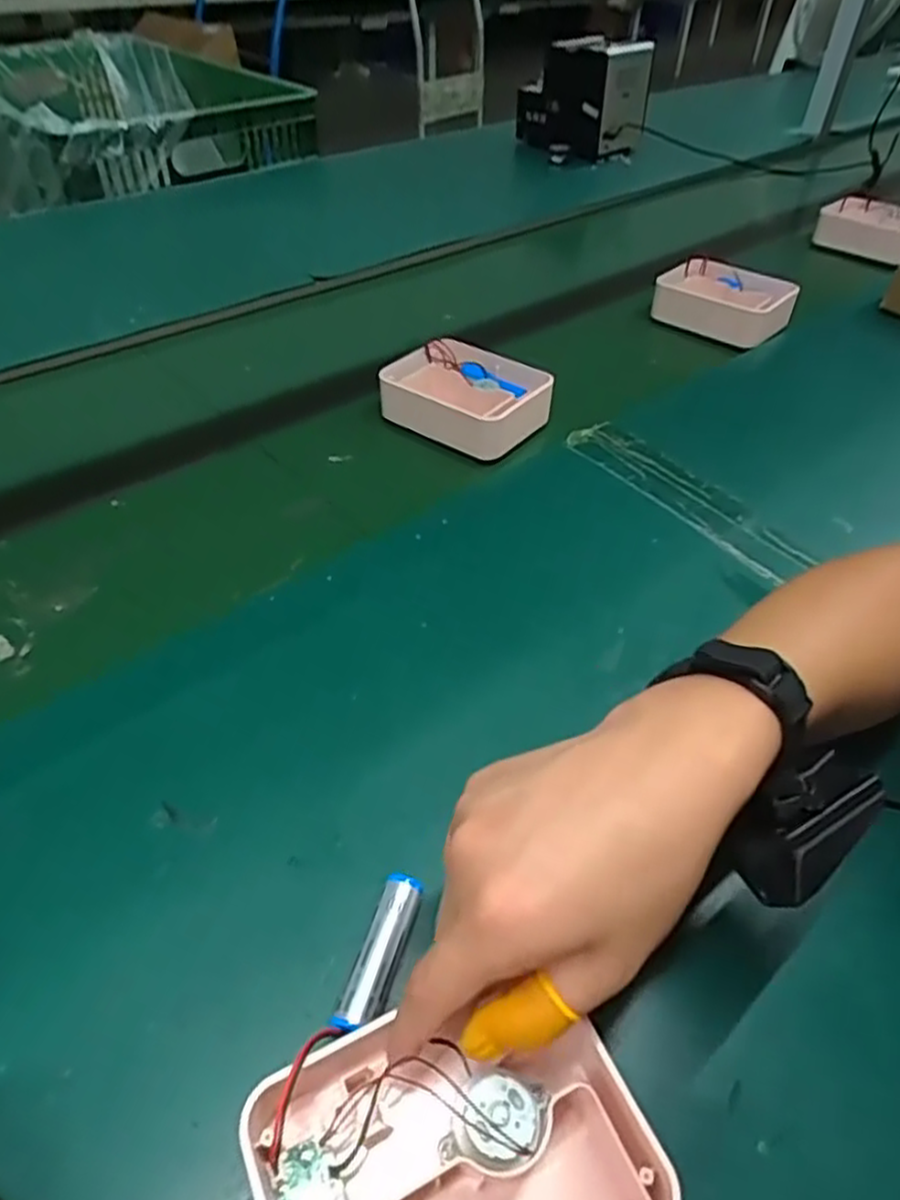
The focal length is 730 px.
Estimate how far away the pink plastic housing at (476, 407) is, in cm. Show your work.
Edge pixels: (381, 369), (543, 427)
Physical size ≈ 15.2 cm
Apparent size = √((543 − 381)² + (427 − 369)²) = 172 px
Distance = focal length × physical size / apparent size = 730 × 15.2 / 172 = 64.5 cm
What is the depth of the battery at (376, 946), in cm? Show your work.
Edge pixels: (413, 877), (350, 1031)
Physical size ≈ 7.2 cm
Apparent size = √((413 − 350)² + (1031 − 877)²) = 166 px
Distance = focal length × physical size / apparent size = 730 × 7.2 / 166 = 31.7 cm
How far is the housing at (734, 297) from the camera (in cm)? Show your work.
Edge pixels: (655, 281), (790, 320)
Physical size ≈ 15.6 cm
Apparent size = √((790 − 655)² + (320 − 281)²) = 141 px
Distance = focal length × physical size / apparent size = 730 × 15.6 / 141 = 80.8 cm
